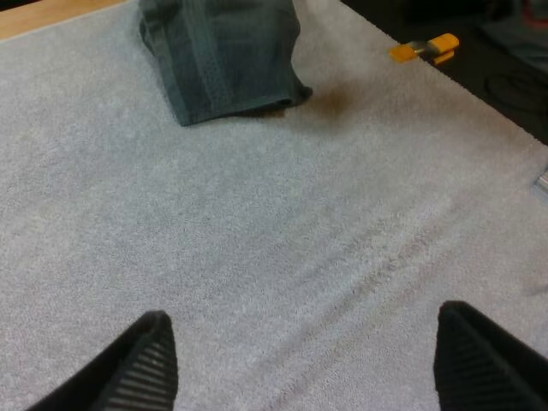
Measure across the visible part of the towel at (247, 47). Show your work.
Real size ≈ 17.7 cm
Edges: (157, 64), (297, 38)
Size in the image = √((297 - 157)² + (64 - 38)²) = 142 px
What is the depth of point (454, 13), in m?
1.243
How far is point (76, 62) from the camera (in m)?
0.597
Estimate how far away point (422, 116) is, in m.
0.647
